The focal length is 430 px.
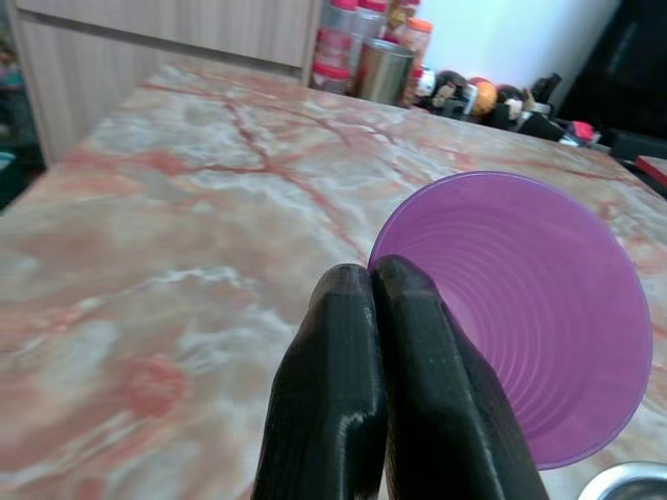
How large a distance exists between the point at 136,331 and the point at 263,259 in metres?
0.119

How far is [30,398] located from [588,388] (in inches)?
10.64

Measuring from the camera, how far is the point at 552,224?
132 millimetres

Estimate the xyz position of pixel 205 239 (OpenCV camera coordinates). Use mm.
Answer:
(-118, -7, 366)

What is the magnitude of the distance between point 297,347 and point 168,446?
202 mm

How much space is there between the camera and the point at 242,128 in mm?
561

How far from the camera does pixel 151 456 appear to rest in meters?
0.220

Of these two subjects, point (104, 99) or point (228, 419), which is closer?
point (228, 419)

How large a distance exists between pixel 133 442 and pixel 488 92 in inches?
54.72

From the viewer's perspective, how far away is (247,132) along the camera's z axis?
0.552 metres

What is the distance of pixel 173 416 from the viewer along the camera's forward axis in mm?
239

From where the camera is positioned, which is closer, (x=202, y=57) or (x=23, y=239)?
(x=23, y=239)

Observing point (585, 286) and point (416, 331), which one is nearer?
point (416, 331)

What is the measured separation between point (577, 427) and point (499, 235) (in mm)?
61

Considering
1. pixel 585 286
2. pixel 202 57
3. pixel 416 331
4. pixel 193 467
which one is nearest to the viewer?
pixel 416 331

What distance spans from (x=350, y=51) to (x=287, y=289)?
955 millimetres

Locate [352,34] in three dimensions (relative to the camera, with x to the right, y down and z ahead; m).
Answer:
(0.033, -0.566, 1.105)

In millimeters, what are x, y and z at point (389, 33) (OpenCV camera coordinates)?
(145, -636, 1237)

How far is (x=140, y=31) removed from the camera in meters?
0.824

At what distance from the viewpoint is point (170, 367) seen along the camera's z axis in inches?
10.32

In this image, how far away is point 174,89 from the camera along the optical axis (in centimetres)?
62.2

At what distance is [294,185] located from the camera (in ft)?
1.540

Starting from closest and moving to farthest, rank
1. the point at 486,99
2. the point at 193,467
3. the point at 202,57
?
the point at 193,467, the point at 202,57, the point at 486,99
